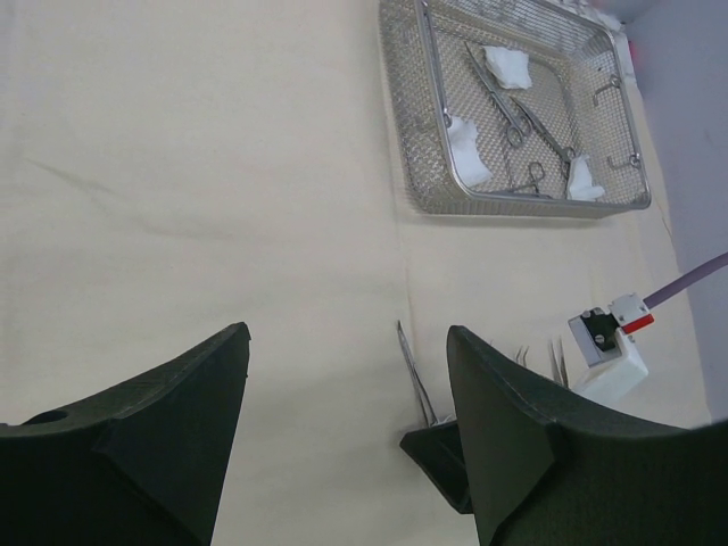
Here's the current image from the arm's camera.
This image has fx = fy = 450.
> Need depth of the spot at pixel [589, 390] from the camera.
It's 278 millimeters away.
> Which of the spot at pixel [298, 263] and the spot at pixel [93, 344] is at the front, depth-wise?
Closer: the spot at pixel [93, 344]
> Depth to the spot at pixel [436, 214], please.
Looks like 438 millimeters.
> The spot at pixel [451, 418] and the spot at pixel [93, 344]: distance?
Looks like 295 millimeters.
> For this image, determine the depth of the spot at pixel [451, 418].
Its depth is about 410 millimeters.
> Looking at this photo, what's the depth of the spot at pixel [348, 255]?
That's 382 millimeters.
